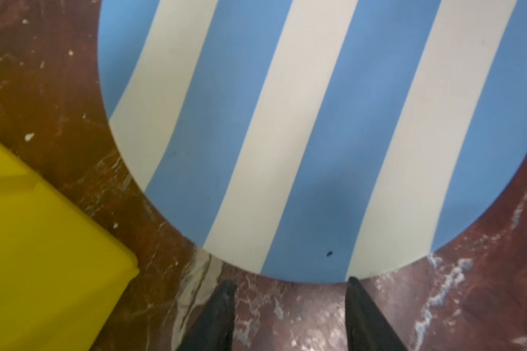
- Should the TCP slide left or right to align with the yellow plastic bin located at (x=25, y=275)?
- The yellow plastic bin? left.
